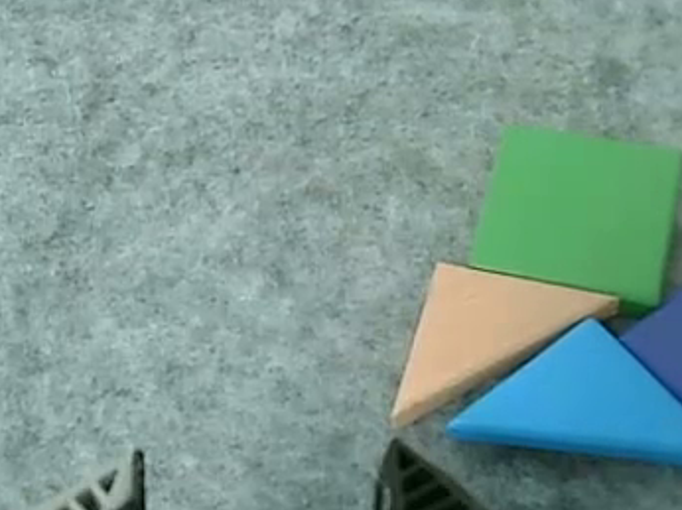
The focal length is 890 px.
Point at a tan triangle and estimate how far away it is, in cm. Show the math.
Position in the image: (485, 335)
Edge pixels: (449, 264), (508, 369)
Apparent size = sqrt((508 - 449)^2 + (369 - 264)^2) = 120 px
Actual size: about 2.2 cm
Distance from the camera = focal length * actual size / apparent size = 890 * 2.2 / 120 = 16.3 cm
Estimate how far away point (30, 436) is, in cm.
18.2
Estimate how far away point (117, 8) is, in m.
0.223
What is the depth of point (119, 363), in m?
0.184
